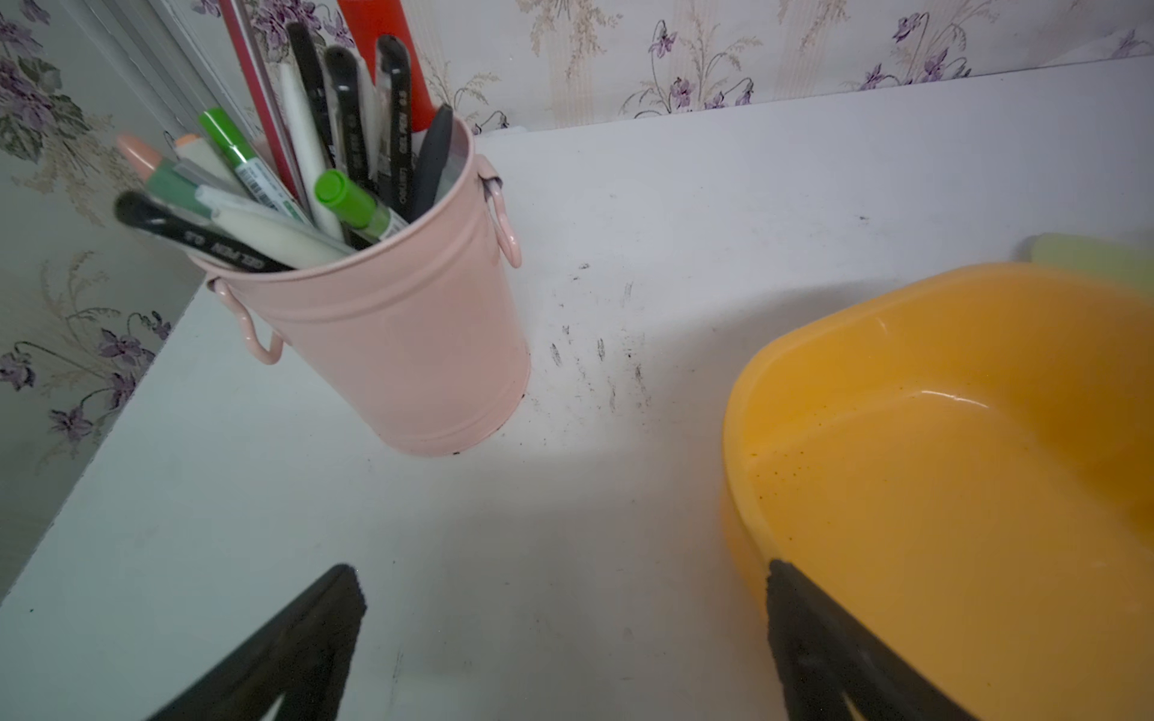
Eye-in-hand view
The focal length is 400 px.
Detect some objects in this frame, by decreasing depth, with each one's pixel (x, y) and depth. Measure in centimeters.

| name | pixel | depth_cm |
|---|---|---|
| white pen | [309, 152] | 15.1 |
| green marker | [264, 185] | 13.9 |
| pink metal bucket | [418, 330] | 13.8 |
| white pen | [371, 113] | 12.6 |
| orange marker | [158, 174] | 10.8 |
| green marker | [371, 219] | 10.5 |
| white pen | [289, 241] | 10.3 |

